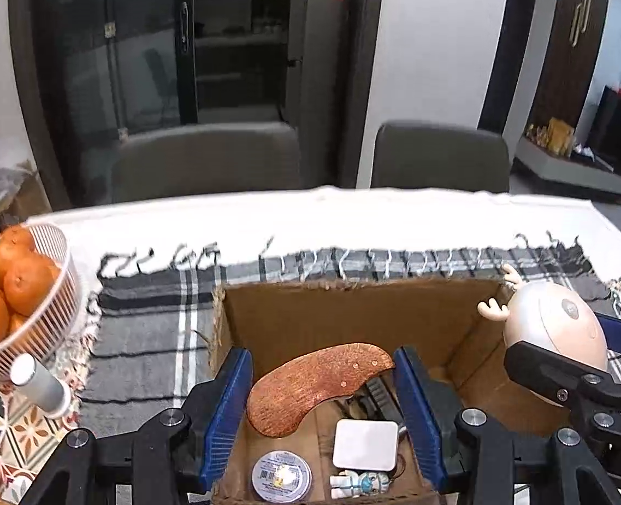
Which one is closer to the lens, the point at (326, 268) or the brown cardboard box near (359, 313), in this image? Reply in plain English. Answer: Comparing the point at (326, 268) with the brown cardboard box near (359, 313), the nearer to the camera is the brown cardboard box near (359, 313).
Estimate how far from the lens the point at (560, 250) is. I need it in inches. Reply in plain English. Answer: The range from the camera to the point at (560, 250) is 20.7 in.
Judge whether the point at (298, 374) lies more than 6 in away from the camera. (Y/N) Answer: N
